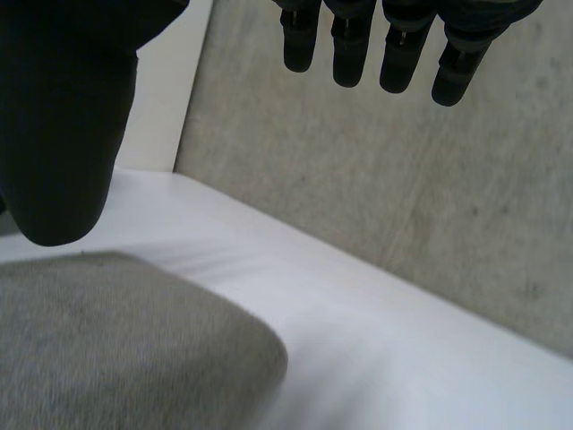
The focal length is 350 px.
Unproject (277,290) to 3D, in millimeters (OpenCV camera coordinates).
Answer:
(-6, 94, 421)

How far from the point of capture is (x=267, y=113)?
29.55 inches

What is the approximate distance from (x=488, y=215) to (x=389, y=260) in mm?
172

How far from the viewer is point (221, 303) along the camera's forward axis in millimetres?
325

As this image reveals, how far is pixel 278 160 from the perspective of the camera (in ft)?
2.428

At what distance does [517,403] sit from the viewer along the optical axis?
0.339 meters

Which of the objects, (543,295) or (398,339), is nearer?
(398,339)

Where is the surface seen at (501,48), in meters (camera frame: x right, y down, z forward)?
(0.326, -0.243, 0.521)

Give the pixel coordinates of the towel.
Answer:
[115, 349]

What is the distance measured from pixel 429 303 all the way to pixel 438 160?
0.750ft

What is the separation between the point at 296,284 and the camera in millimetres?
455

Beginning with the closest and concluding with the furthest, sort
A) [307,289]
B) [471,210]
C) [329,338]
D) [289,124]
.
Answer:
[329,338] → [307,289] → [471,210] → [289,124]

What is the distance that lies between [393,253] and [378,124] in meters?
0.228

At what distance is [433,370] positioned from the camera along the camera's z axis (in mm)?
351

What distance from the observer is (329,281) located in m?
0.500

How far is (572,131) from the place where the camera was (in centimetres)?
48.1

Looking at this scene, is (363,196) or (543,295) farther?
(363,196)

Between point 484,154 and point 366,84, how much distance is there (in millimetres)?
233
